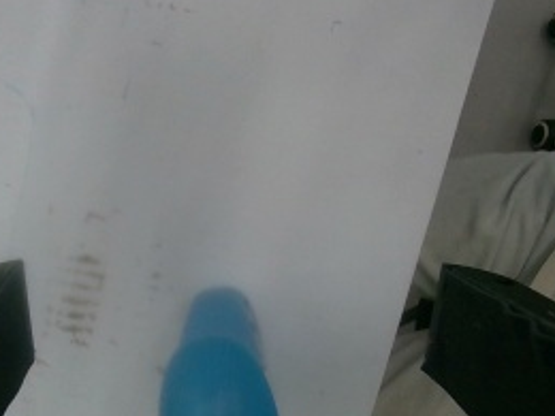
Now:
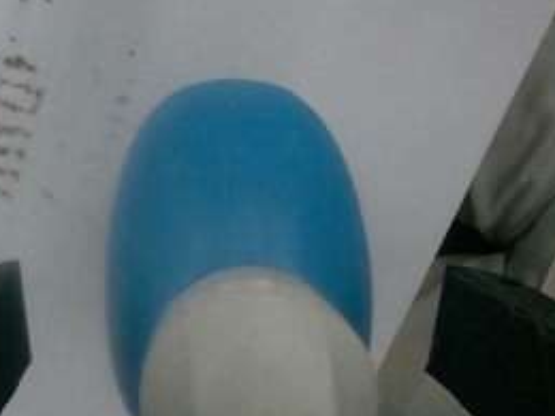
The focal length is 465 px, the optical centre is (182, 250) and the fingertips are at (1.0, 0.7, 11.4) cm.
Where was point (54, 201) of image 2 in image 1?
[117, 345]
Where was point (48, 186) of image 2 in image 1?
[112, 336]
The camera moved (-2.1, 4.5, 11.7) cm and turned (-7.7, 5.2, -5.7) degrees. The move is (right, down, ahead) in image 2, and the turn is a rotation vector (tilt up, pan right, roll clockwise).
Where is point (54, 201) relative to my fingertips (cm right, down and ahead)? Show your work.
Match in image 1: (117, 345)
Lens distortion: small
Without the rotation = (117, 345) rotated by (7.7, -5.2, 5.7) degrees = (69, 273)
Shift in y = 273 - 201 = 72 px
Pixels from centre = 273 - 250 = 23 px
Depth = (focal length * move down - pixels from centre * move ahead) / shift = (465 * 4.5 - 23 * 11.7) / 72 = (2092.5 - 269.1) / 72 = 1823.4 / 72 = 25.3 cm
Right of the camera = (x - centre x) * depth / focal length = (54 - 182) * 25.3 / 465 = -7.0 cm
Down from the camera = (y - centre y) * depth / focal length = (201 - 250) * 25.3 / 465 = -2.7 cm
Offset = (right, down, depth) - fingertips = (-7.0, -2.7, 25.3) - (1.0, 0.7, 11.4) = (-8.0, -3.4, 13.9) cm
Would the fingertips close on that exact spot? no
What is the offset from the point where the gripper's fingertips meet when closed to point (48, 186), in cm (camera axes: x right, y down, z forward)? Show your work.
Match in image 1: (112, 336)
Lens distortion: small
Without the rotation = (112, 336) rotated by (7.7, -5.2, 5.7) degrees = (64, 264)
Shift in y = 264 - 186 = 78 px
Pixels from centre = 264 - 250 = 14 px
Depth = (focal length * move down - pixels from centre * move ahead) / shift = (465 * 4.5 - 14 * 11.7) / 78 = (2092.5 - 163.8) / 78 = 1928.7 / 78 = 24.7 cm
Right of the camera = (x - centre x) * depth / focal length = (48 - 182) * 24.7 / 465 = -7.1 cm
Down from the camera = (y - centre y) * depth / focal length = (186 - 250) * 24.7 / 465 = -3.4 cm
Offset = (right, down, depth) - fingertips = (-7.1, -3.4, 24.7) - (1.0, 0.7, 11.4) = (-8.1, -4.1, 13.3) cm
Would the fingertips close on that exact spot? no
